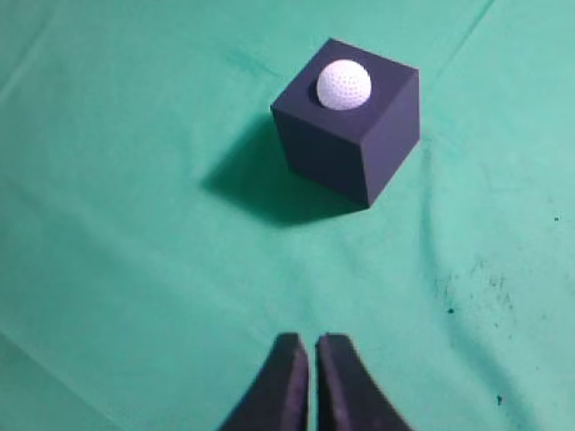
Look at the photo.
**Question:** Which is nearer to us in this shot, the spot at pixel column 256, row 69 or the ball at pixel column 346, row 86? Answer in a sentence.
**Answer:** From the camera's viewpoint, the closer of the spot at pixel column 256, row 69 and the ball at pixel column 346, row 86 is the ball at pixel column 346, row 86.

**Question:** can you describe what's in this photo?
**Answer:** a dark cube sits on a wrinkled green surface with a small dimpled white ball, like a golf ball, resting on top of it. there are some dark specks on the surface off to the right. two blurry dark gripper fingers poke in from the bottom edge.

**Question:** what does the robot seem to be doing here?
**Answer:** it might be about to pick something up or have just put it down, but one photo doesn't make that certain.

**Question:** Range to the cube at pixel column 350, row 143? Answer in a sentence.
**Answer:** In this image, the depth of the cube at pixel column 350, row 143 is roughly 437 mm.

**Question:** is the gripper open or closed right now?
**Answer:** it looks nearly closed, with just a narrow gap between the fingertips.

